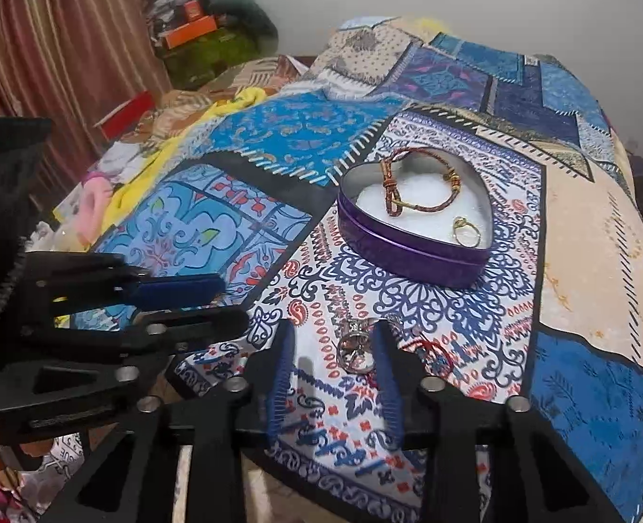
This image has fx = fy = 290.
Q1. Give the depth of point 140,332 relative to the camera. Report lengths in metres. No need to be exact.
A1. 0.10 m.

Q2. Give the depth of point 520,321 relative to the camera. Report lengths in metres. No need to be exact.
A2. 0.14 m.

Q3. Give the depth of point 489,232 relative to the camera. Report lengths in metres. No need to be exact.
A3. 0.14 m.

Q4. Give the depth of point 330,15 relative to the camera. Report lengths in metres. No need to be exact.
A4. 1.15 m.

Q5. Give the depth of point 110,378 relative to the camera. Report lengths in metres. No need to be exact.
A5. 0.07 m.

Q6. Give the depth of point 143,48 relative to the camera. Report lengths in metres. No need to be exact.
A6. 1.18 m.

